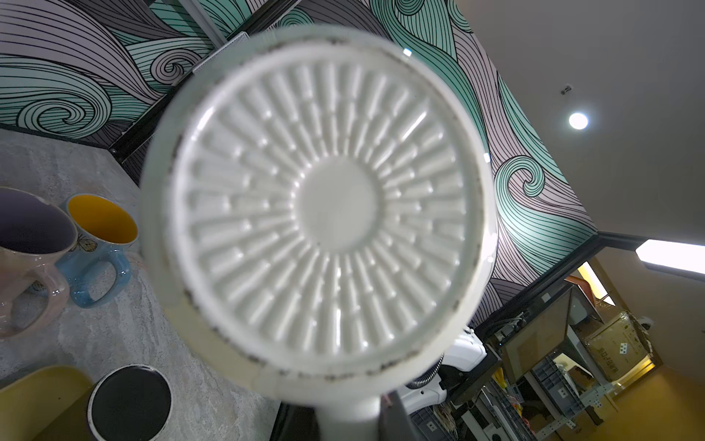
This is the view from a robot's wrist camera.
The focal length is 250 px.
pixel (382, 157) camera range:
62mm
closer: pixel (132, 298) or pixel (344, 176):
pixel (344, 176)
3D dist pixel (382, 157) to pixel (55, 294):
378mm
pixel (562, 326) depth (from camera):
720mm
